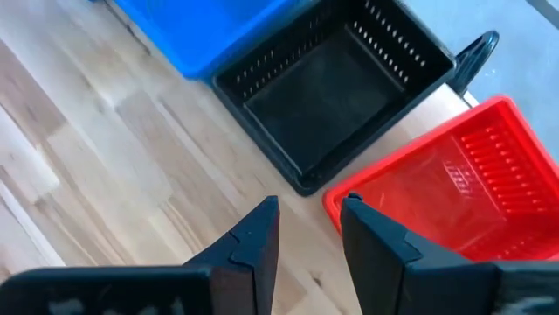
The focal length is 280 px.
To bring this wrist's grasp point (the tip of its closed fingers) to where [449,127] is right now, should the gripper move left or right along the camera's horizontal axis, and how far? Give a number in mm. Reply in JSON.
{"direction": "right", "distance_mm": 117}

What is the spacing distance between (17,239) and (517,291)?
1.296 ft

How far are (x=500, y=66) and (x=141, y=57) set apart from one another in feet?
5.239

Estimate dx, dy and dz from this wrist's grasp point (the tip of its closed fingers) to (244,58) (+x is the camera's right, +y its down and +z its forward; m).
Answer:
(-0.040, -0.093, 0.100)

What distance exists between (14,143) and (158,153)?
0.152 m

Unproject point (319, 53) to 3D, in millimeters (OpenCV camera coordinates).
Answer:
(36, -109, 295)

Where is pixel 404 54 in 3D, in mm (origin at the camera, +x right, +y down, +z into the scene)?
(109, -94, 254)

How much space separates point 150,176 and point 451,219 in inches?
12.55

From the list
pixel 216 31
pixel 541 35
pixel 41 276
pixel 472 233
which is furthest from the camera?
pixel 541 35

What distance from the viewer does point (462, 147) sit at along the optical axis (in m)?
0.280

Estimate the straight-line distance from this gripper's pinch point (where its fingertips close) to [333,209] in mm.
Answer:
112

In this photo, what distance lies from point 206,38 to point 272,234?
29.4 cm

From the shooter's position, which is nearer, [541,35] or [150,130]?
[150,130]

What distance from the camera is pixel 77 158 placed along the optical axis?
299 mm

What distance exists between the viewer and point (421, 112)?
318 mm

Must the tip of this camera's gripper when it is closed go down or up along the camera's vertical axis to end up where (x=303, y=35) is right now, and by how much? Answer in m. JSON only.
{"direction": "up", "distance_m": 0.129}

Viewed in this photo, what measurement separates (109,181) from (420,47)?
32.6 cm

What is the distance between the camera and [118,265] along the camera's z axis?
28.6 cm

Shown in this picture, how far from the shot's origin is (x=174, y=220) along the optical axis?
295 millimetres

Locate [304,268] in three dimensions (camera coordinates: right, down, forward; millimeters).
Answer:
(21, 114, 295)

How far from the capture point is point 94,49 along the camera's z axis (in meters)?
0.317

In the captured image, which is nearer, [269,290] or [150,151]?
[269,290]

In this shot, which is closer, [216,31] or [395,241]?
[395,241]

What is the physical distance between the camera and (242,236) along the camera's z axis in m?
0.070

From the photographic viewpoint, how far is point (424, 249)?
6.5cm

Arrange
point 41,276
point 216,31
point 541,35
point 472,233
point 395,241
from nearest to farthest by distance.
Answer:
point 41,276
point 395,241
point 472,233
point 216,31
point 541,35

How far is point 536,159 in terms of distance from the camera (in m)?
0.215
